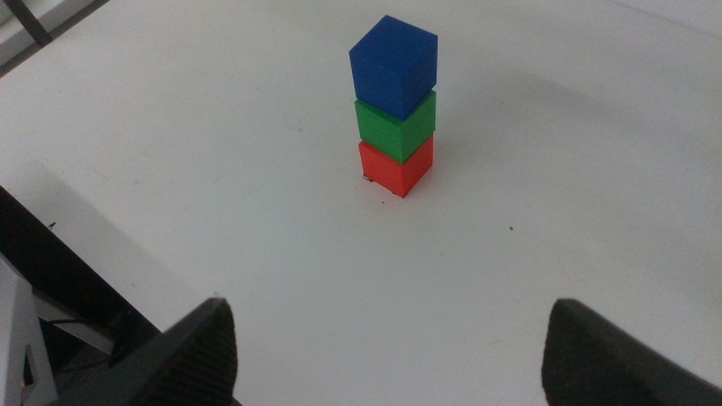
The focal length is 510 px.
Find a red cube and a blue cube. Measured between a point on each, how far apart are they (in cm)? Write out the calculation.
Red cube: pixel (395, 175), depth ≈ 46.4 cm
Blue cube: pixel (395, 52), depth ≈ 37.6 cm
Gap in the image plane ≈ 8.6 cm
Depth gap = 46.4 − 37.6 = 8.8 cm
Total distance = √(gap in the image plane² + depth gap²) = √(8.6² + 8.8²) = 12.3 cm
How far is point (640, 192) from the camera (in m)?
0.47
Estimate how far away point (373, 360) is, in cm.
40.4
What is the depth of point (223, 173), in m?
0.52
